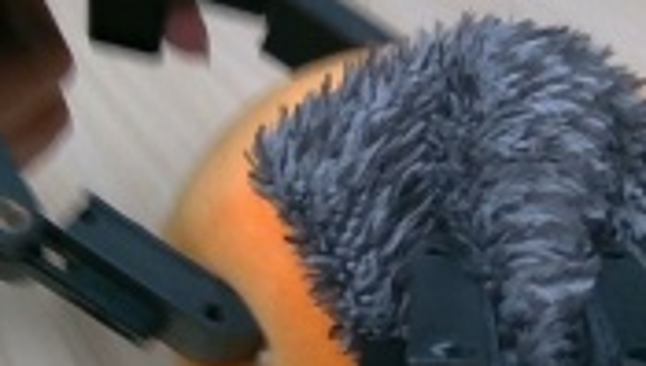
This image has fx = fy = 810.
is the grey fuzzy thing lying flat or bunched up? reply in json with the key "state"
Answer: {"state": "bunched up"}
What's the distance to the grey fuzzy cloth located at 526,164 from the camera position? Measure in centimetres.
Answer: 10.4 cm.
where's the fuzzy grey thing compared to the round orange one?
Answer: it's resting against the round orange thing and covering part of it.
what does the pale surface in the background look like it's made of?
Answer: it looks like light wood or a wood-effect material.
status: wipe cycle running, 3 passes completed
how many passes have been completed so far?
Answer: 3 passes have been completed.
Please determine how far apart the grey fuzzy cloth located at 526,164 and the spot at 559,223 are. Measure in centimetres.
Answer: 1.4 cm.
